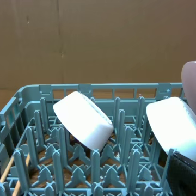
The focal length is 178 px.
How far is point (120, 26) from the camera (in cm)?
53.1
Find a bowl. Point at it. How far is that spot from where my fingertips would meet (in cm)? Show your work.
Where the fingertips would meet: at (83, 162), depth ~ 9.5 cm
Bowl: at (84, 120), depth ~ 27.0 cm
Forward = object depth - fingertip depth = 27.0 - 9.5 = 17.5 cm
Right of the fingertips ~ 0.2 cm
Down from the fingertips ~ 0.0 cm
Total distance = sqrt(forward**2 + right**2 + down**2) = sqrt(17.5**2 + 0.2**2 + 0.0**2) = 17.5 cm
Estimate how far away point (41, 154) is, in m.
0.35
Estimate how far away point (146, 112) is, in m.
0.29
